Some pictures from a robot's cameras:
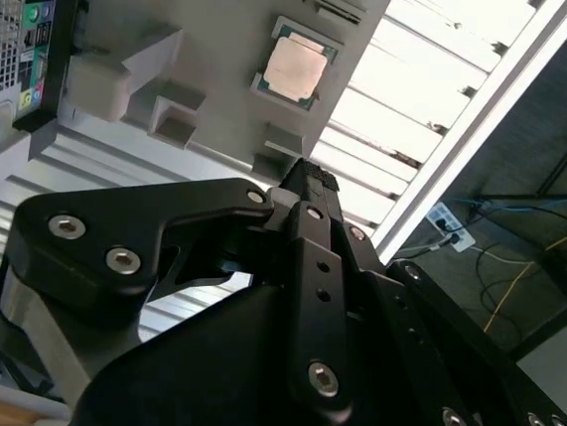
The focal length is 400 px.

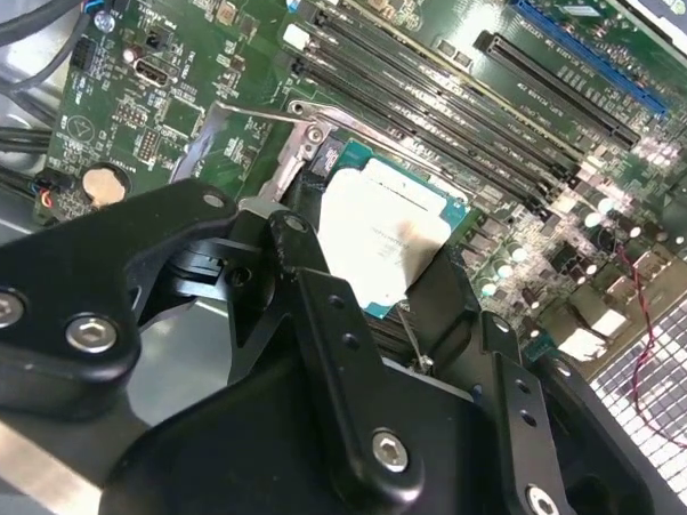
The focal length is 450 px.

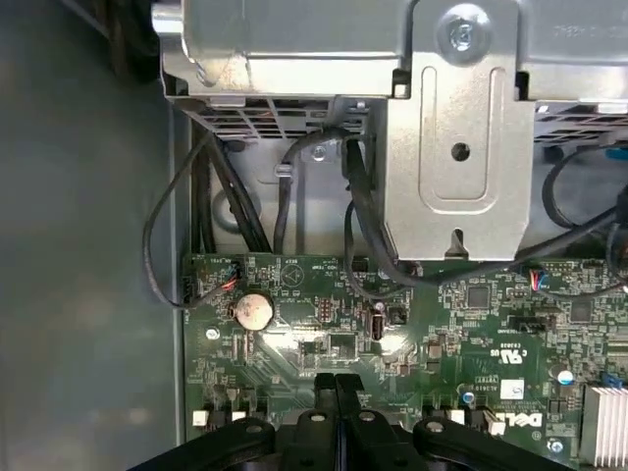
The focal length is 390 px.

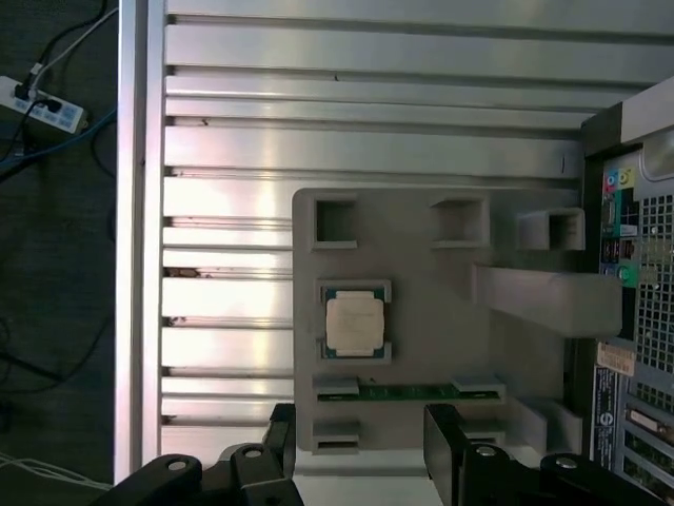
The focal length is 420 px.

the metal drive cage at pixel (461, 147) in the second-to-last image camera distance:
0.127 meters
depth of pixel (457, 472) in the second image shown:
0.075 meters
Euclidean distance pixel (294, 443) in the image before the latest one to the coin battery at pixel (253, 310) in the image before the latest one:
0.114 meters
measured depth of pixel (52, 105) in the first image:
0.344 meters
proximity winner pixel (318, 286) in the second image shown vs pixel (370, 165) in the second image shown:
pixel (318, 286) in the second image shown
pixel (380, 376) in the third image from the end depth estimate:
0.077 meters
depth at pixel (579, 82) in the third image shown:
0.128 meters
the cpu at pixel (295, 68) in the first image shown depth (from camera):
0.313 meters
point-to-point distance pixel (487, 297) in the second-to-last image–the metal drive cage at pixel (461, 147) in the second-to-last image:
0.118 meters
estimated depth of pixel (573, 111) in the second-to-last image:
0.140 meters
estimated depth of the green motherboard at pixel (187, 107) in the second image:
0.209 meters
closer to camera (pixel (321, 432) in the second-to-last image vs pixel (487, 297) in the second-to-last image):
pixel (321, 432) in the second-to-last image
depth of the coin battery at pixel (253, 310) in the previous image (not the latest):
0.210 meters
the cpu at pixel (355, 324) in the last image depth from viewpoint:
0.312 meters
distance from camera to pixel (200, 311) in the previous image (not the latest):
0.217 meters
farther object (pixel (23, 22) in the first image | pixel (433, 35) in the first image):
pixel (433, 35) in the first image
